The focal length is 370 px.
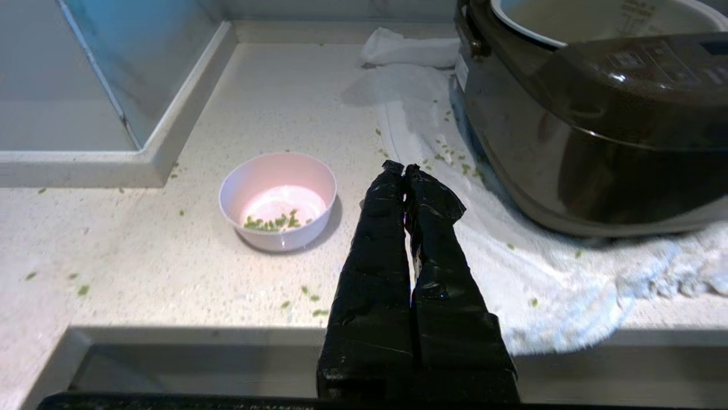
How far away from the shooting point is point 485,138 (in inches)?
16.16

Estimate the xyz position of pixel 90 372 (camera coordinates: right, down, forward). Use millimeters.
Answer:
(-265, 153, 348)

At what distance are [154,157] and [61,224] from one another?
0.391 feet

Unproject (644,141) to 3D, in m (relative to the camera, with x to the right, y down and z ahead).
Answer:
(0.199, -0.050, 0.263)

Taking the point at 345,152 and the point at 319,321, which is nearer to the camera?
the point at 319,321

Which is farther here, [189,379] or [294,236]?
[189,379]

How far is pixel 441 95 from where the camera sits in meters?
0.58

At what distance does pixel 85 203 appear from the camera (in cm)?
41.7

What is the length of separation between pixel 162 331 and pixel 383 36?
59.4cm

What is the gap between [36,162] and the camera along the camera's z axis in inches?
16.03

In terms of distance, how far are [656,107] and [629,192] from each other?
79 mm

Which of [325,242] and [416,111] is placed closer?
[325,242]

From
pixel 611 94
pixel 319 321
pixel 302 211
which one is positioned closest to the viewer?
pixel 611 94

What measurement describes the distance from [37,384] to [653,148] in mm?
505

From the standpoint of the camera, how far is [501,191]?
434 millimetres

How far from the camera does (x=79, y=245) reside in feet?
1.24

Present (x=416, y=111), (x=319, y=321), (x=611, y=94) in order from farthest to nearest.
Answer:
(x=416, y=111)
(x=319, y=321)
(x=611, y=94)

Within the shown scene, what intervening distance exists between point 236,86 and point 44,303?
0.40m

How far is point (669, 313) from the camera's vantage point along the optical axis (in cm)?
34.2

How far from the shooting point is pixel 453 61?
2.089ft

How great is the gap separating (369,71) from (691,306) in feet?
1.75

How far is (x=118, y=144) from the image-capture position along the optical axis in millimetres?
407

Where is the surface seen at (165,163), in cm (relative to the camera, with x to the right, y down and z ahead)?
(-24.4, -5.8, 44.1)
